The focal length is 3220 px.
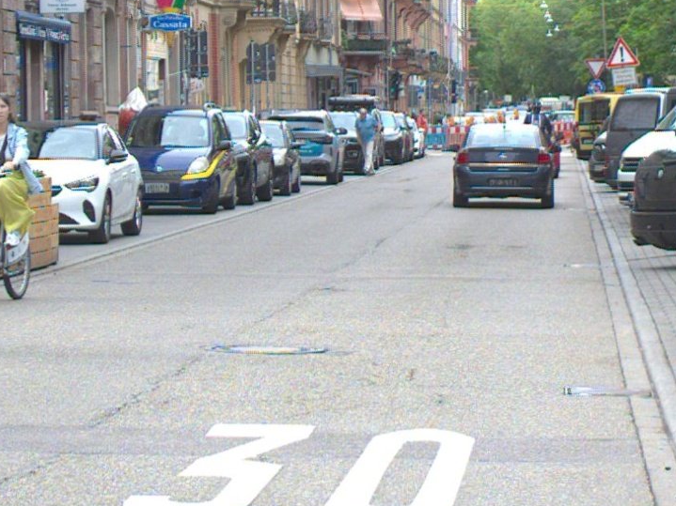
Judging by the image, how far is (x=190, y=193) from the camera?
48.9 m

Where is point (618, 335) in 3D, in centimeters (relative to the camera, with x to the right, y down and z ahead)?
(197, 58, 2273)

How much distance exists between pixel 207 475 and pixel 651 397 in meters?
5.01

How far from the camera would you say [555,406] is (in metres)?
17.8

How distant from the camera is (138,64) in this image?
6658cm

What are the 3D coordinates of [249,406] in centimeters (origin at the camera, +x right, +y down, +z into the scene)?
(-47, 82, 1732)

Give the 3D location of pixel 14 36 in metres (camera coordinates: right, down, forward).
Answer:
(-5.25, -3.49, 52.02)

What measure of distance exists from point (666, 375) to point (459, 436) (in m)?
4.17

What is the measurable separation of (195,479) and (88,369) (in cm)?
559

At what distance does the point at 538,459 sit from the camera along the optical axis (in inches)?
588

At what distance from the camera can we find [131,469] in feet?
46.5

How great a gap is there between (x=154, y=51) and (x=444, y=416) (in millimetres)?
51441

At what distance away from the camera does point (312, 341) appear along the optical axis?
21924 millimetres

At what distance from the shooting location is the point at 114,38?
62.0 meters

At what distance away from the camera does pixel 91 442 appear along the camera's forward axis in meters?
15.4

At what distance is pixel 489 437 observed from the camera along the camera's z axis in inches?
628
